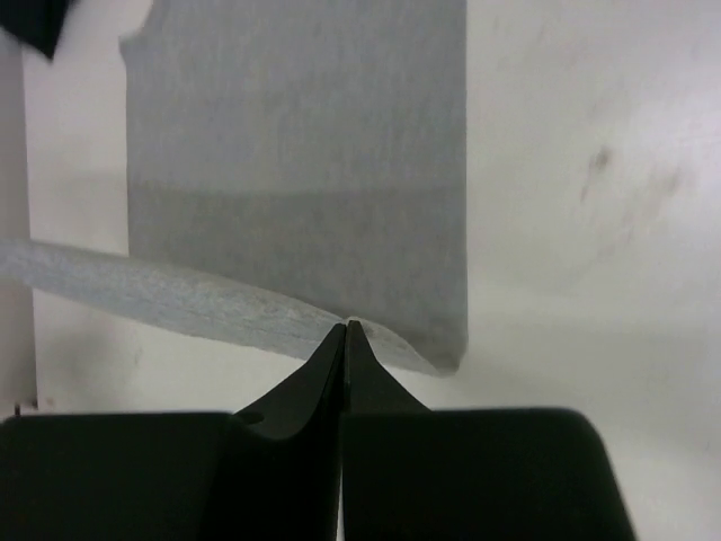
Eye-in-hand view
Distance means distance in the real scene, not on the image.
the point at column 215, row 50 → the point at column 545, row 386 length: 363 mm.
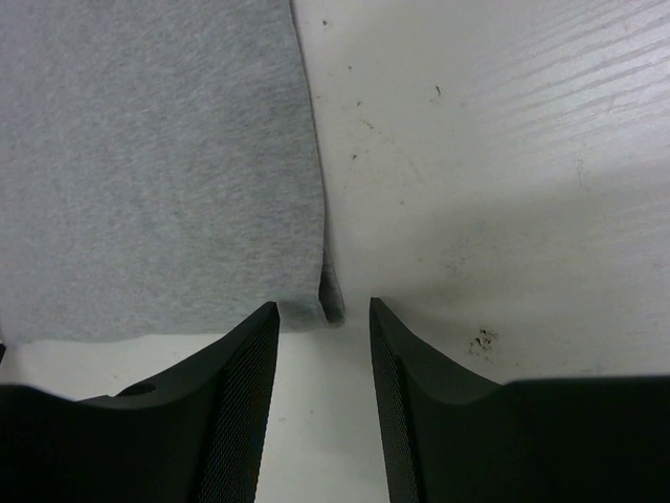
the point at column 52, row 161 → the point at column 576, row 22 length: 295 mm.
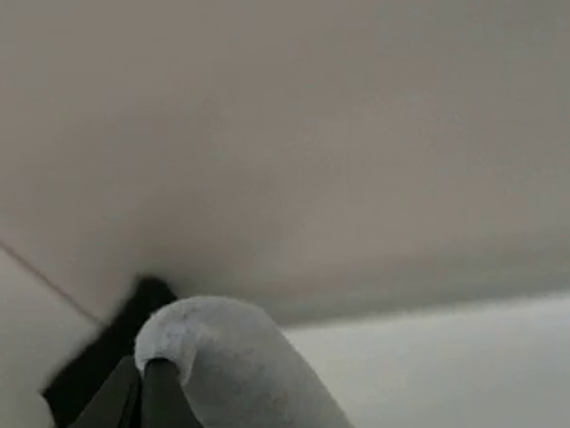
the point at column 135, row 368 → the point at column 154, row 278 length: 729 mm.
